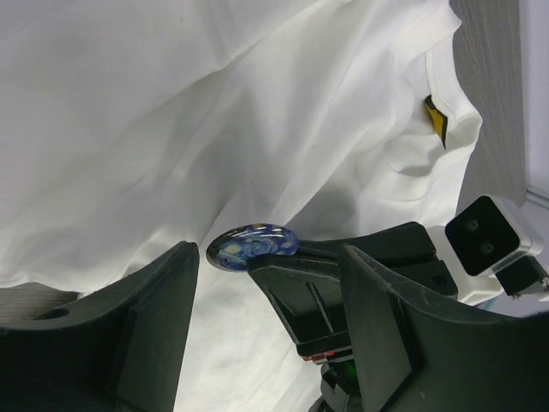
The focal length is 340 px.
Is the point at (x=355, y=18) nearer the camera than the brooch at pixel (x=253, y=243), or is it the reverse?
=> The brooch at pixel (x=253, y=243) is closer.
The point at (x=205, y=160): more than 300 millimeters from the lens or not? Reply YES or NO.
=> NO
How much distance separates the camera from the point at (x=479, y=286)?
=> It's 211 millimeters away.
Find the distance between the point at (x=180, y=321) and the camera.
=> The camera is 120 millimeters from the point at (x=180, y=321).
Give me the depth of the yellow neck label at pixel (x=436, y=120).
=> Close to 292 millimeters.
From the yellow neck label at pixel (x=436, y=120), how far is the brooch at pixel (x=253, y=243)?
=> I get 225 millimeters.
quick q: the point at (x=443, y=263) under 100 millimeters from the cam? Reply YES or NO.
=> NO
